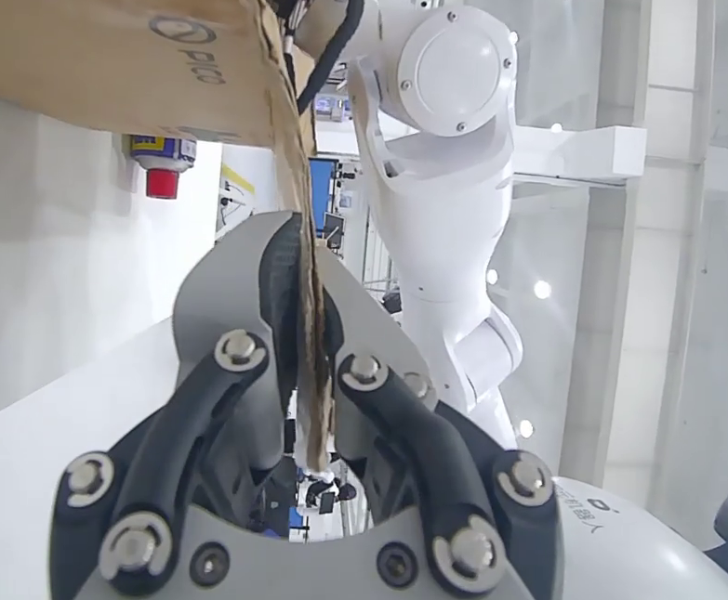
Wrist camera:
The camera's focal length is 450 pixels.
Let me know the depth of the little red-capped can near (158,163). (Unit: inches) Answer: Maybe 16.6 inches.
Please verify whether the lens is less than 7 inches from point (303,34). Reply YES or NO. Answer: NO
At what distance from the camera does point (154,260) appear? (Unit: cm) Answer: 53.7 centimetres from the camera.
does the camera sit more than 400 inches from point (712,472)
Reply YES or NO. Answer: NO
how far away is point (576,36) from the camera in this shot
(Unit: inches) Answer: Roughly 210.8 inches from the viewpoint.
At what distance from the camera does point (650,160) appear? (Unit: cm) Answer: Depth: 496.1 centimetres.
